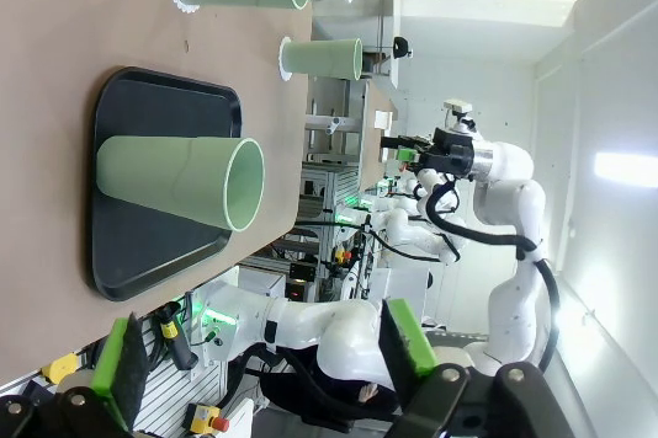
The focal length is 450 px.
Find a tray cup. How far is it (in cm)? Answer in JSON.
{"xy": [181, 180], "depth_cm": 38.4}
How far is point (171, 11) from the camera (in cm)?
53.8
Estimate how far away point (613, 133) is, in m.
2.525
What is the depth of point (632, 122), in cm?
220.8
